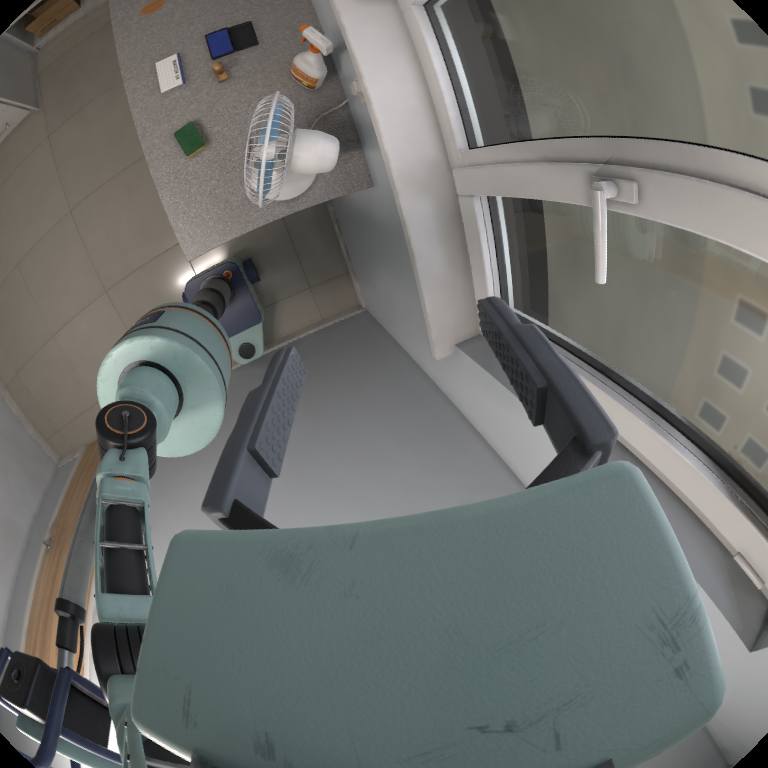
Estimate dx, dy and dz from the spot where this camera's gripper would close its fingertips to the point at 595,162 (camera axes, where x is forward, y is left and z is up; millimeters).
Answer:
(142, -281, 276)

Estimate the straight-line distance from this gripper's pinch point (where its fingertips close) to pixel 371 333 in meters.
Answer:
1.535

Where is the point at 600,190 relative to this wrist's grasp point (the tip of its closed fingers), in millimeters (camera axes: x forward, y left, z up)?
(114, -245, 200)

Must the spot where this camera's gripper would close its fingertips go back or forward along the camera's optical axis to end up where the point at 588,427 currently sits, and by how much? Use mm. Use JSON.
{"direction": "back", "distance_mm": 74}

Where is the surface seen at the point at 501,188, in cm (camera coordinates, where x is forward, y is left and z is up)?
(45.7, -21.0, 35.0)

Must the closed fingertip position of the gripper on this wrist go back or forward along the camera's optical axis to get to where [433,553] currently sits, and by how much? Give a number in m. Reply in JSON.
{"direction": "back", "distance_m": 0.098}

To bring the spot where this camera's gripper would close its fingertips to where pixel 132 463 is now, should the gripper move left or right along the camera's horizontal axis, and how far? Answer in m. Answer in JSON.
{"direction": "left", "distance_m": 0.397}

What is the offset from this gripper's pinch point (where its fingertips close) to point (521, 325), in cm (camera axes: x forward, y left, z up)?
(-3.5, -4.5, 0.0)

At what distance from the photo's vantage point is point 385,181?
0.752 meters

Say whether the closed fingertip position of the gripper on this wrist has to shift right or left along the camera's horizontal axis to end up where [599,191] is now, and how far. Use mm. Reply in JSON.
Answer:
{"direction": "right", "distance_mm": 242}

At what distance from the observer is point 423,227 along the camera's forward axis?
0.650 m

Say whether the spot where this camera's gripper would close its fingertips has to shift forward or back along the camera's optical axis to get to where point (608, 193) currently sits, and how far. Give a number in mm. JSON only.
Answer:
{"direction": "forward", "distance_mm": 113}

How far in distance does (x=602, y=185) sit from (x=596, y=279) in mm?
123

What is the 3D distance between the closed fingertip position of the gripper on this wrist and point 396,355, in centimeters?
128.4

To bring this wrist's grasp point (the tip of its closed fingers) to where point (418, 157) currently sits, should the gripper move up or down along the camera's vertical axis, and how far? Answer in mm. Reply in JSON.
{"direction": "up", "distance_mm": 475}

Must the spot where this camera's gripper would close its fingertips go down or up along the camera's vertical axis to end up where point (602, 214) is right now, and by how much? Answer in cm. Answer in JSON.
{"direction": "up", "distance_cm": 17.6}

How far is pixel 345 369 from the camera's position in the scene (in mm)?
1434

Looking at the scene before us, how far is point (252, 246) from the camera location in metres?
1.569
